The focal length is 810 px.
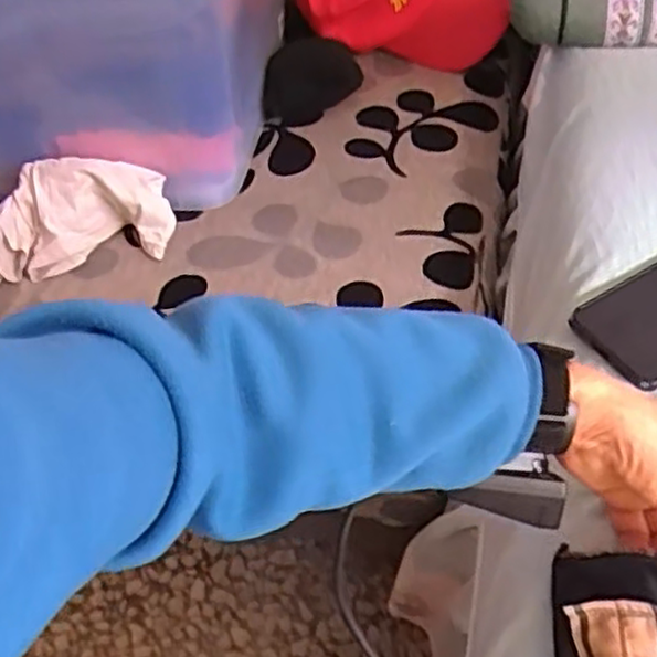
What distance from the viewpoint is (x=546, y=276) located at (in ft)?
2.18

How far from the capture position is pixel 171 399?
0.34m

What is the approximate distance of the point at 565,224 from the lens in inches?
26.89

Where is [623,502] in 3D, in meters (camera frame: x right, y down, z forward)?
(0.172, 0.102, 0.499)

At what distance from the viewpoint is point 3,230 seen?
2.427 feet

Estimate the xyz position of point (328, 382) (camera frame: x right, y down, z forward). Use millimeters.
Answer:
(-1, 25, 382)

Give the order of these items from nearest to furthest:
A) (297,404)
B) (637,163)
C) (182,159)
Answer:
(297,404) → (637,163) → (182,159)

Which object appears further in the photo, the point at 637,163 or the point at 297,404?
the point at 637,163

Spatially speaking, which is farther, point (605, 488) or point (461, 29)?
point (461, 29)

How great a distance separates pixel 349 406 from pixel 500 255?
18.83 inches

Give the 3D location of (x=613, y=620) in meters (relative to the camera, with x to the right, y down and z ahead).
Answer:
(0.150, 0.154, 0.454)

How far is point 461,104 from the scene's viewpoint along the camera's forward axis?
0.92 metres

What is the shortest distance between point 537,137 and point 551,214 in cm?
14.3

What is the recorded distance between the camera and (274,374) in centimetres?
37.2

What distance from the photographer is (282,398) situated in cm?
37.3

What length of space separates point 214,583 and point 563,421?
0.67 metres

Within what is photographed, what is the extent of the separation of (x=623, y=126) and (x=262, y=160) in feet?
1.20

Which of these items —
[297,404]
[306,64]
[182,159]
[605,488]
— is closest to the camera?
[297,404]

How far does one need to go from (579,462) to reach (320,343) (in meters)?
0.18

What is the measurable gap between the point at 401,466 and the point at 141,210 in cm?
44.4

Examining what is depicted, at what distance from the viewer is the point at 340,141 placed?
2.866ft

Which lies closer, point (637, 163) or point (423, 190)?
point (637, 163)

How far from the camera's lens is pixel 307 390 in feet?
1.24
